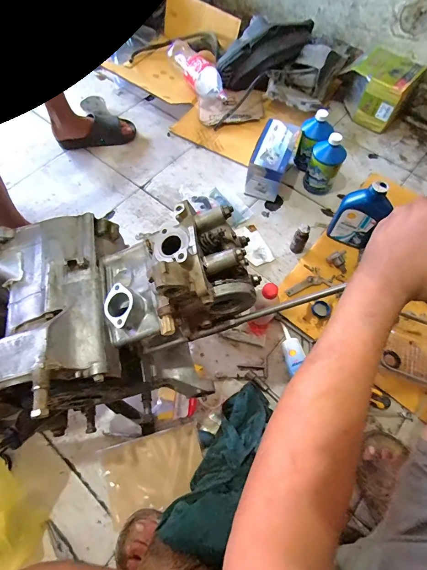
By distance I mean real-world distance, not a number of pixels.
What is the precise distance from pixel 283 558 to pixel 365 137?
119.6 centimetres

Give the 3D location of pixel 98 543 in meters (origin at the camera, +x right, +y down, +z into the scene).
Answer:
(-0.209, 0.470, 0.563)

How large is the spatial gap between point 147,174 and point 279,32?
2.216 ft

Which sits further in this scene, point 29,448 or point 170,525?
point 29,448

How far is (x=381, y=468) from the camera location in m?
0.58

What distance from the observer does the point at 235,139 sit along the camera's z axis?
3.410 ft

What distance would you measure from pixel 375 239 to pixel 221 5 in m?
1.51

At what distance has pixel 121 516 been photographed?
1.890 feet

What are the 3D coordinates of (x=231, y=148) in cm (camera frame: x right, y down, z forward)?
(5.9, -45.0, 102.1)

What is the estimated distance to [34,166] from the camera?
1037mm

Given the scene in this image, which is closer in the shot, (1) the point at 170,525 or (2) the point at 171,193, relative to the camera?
(1) the point at 170,525

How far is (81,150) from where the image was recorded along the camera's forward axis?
3.354ft

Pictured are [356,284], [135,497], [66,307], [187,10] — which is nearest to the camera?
[356,284]

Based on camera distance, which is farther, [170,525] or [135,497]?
[135,497]

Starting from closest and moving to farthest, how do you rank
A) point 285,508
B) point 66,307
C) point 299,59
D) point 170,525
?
point 285,508, point 66,307, point 170,525, point 299,59

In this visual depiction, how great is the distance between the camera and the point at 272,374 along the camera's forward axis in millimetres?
693

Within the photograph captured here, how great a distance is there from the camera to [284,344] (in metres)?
0.70

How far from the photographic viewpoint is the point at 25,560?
53.0 cm

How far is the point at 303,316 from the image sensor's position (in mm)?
750

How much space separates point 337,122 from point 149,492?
49.67 inches

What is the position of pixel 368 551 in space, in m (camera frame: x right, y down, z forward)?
(0.170, 0.291, 0.340)

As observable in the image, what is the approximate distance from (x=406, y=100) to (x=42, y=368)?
51.52 inches

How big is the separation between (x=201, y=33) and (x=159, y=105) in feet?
0.97
